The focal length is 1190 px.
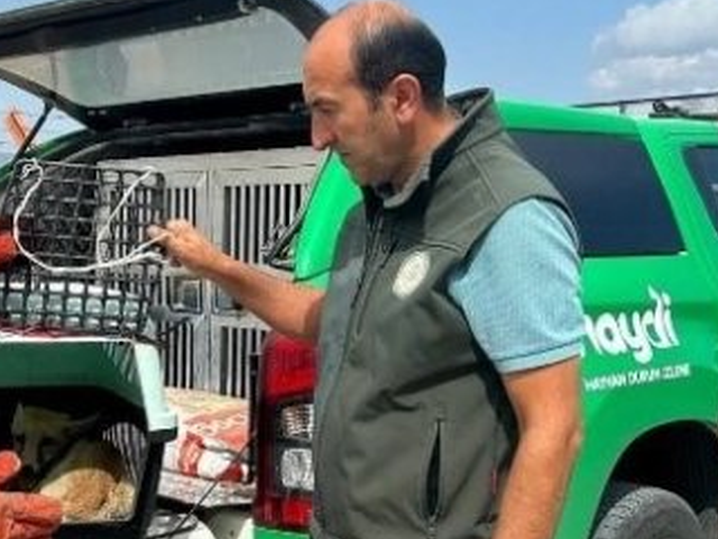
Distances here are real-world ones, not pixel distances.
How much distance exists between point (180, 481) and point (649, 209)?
154cm

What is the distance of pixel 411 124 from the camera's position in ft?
6.81

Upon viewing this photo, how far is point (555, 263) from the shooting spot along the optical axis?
6.52 feet

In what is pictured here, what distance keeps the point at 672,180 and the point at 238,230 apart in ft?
4.33

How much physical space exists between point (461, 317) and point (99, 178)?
1363 mm

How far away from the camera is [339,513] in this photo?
2.18 metres

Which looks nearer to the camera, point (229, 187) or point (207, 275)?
point (207, 275)

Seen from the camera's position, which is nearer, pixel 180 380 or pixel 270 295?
pixel 270 295

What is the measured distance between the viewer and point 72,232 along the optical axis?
9.61 feet

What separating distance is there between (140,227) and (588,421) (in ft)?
3.94

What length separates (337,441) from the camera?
216cm

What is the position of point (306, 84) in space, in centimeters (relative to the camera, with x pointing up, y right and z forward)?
(32, -9, 209)

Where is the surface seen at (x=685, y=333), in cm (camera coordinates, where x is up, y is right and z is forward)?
(-18, 89, 342)

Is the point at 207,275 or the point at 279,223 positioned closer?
the point at 207,275

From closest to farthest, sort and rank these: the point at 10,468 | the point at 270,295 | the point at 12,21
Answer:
1. the point at 10,468
2. the point at 270,295
3. the point at 12,21

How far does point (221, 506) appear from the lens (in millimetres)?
2976

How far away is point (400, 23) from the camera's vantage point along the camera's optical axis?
2.03 meters

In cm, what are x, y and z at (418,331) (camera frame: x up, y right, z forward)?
(-10, 10, 202)

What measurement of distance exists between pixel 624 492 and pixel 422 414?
144 cm

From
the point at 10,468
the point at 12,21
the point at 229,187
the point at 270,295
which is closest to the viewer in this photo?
the point at 10,468

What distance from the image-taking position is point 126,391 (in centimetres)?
307

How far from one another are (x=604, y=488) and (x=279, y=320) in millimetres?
1064

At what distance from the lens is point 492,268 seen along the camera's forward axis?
1.97 meters
